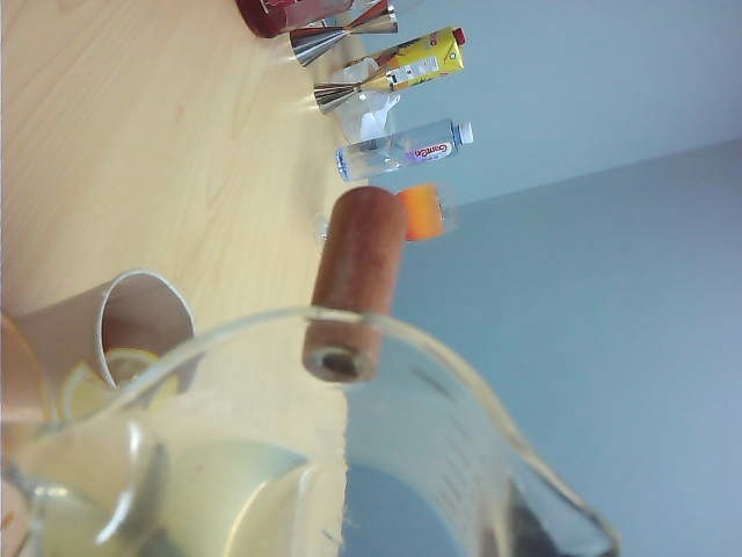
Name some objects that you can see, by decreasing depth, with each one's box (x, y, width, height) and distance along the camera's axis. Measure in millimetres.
- yellow juice carton: [369, 27, 97, 64]; 1042 mm
- metal jigger: [314, 67, 79, 47]; 904 mm
- clear plastic water bottle: [336, 120, 137, 61]; 877 mm
- metal jigger: [290, 0, 108, 66]; 851 mm
- glass with orange liquid: [313, 182, 144, 69]; 742 mm
- lemon slice: [104, 348, 54, 40]; 268 mm
- lemon slice: [58, 362, 57, 58]; 250 mm
- brown wooden cylinder: [304, 187, 103, 195]; 105 mm

